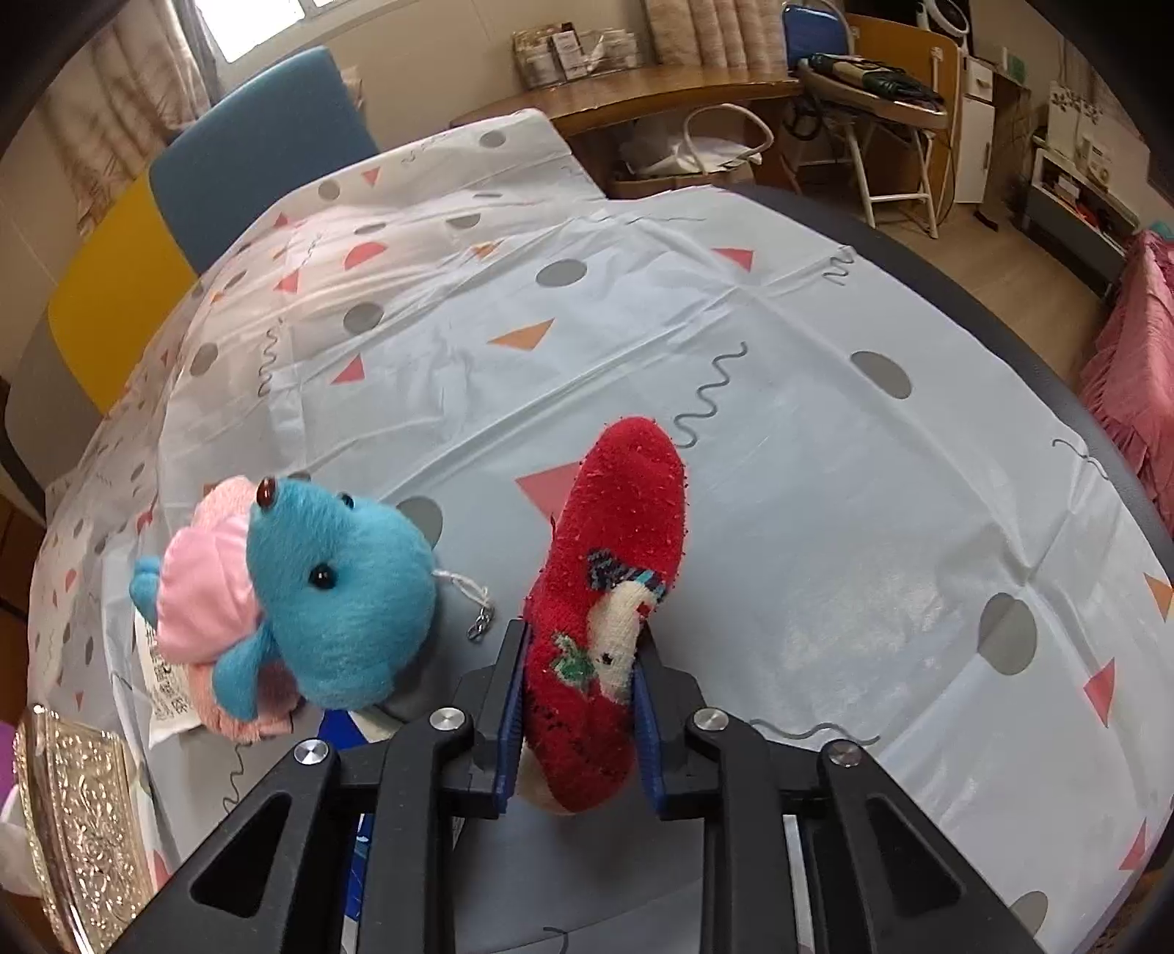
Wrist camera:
If a line-scan sensor read this frame column by column starting from the left edge, which would it capture first, the red sock at (617, 544) or the blue plush toy at (332, 591)? Answer: The blue plush toy.
A horizontal scan of the image sees the blue plush toy at (332, 591) before the red sock at (617, 544). At which edge, left or right, does the scan finish? Answer: Right.
